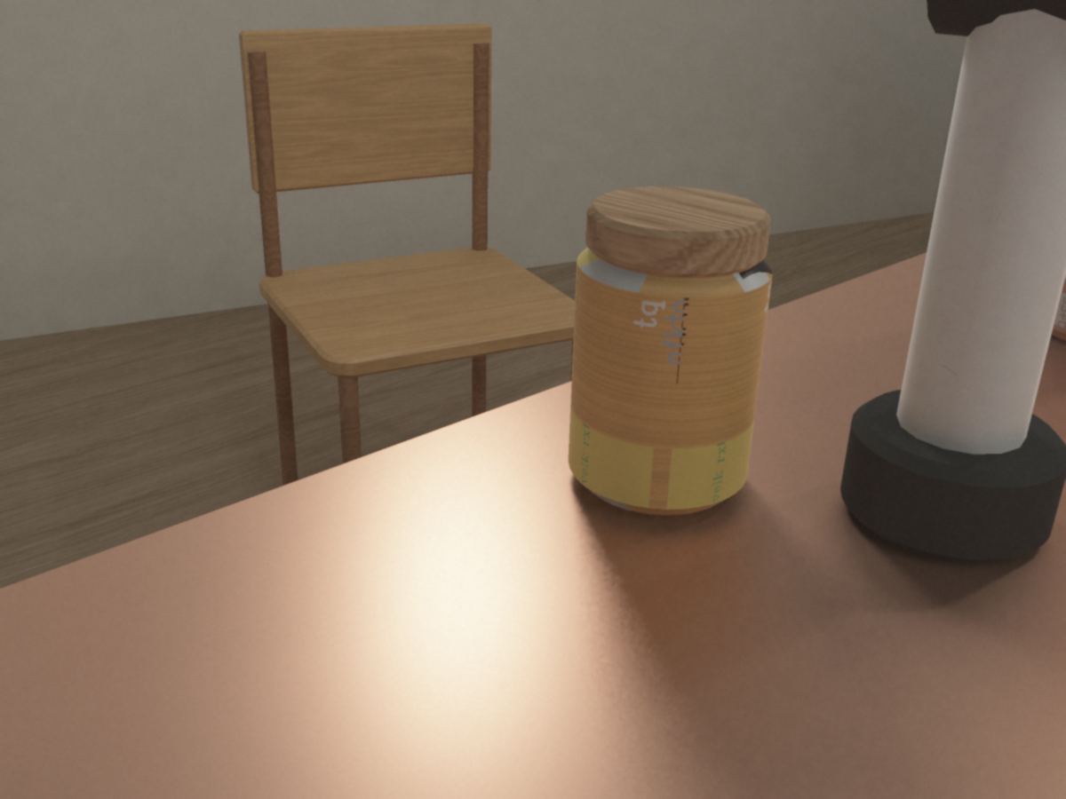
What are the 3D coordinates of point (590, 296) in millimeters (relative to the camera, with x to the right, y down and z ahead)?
(19, -34, 361)

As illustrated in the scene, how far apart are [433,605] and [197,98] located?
2.65m

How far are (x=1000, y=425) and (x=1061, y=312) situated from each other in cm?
22.3

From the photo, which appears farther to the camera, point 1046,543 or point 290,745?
point 1046,543

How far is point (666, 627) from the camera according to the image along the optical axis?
32.5 cm

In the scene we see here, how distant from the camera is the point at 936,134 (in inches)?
154.92

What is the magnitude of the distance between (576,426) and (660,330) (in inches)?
2.18

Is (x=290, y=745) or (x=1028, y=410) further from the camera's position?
(x=1028, y=410)

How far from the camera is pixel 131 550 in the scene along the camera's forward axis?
1.163 feet

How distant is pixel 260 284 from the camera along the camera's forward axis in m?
1.80

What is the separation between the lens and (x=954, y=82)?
3.88 meters

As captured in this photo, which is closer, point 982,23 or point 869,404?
point 982,23

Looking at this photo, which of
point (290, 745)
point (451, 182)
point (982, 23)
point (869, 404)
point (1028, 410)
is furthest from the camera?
point (451, 182)

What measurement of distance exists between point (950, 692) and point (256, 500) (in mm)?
234

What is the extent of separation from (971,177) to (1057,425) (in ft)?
0.58

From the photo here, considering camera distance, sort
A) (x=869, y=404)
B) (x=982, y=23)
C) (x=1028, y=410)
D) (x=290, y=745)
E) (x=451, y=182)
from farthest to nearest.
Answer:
(x=451, y=182)
(x=869, y=404)
(x=1028, y=410)
(x=982, y=23)
(x=290, y=745)

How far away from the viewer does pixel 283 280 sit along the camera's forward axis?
5.921 feet

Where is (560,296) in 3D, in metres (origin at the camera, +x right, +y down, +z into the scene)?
(0.045, -0.166, 1.769)

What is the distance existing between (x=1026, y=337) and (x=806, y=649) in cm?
12.0

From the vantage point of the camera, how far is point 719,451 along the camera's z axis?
0.37m

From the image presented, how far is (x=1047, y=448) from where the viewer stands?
1.183ft

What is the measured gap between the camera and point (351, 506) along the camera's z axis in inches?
15.09

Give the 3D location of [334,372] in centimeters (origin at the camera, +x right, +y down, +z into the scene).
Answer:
(-27.8, -3.8, 152.5)
